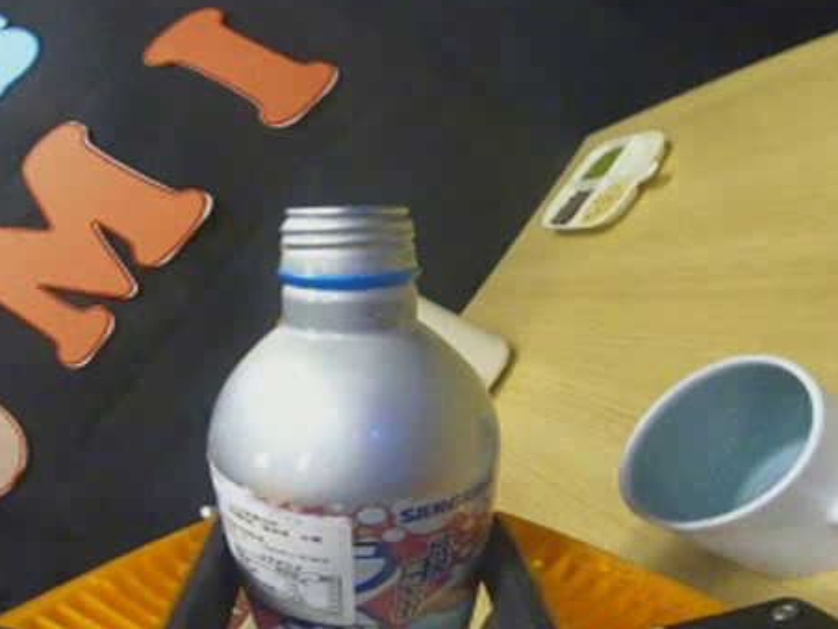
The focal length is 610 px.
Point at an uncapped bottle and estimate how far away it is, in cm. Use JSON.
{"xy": [353, 459], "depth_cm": 10.2}
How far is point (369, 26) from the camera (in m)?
0.787
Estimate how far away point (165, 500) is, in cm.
87.7
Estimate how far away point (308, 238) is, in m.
0.111
